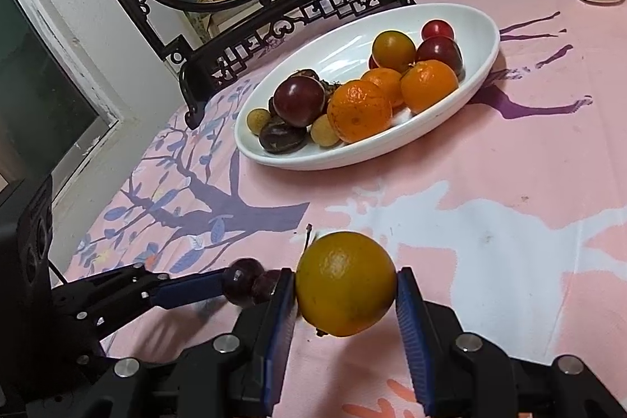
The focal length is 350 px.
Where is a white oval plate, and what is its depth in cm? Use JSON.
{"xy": [340, 56], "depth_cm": 38.0}
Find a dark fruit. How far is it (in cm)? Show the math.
Position in the image: (299, 99)
Opposite edges: (281, 117), (318, 81)
Size in the image = sqrt((318 - 281)^2 + (117 - 81)^2) = 52 px
True size ≈ 4.0 cm
Distance = focal length * true size / size in the image = 350 * 4.0 / 52 = 26.9 cm
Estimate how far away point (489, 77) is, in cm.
25.3
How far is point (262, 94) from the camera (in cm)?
35.7
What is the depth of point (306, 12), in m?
0.477
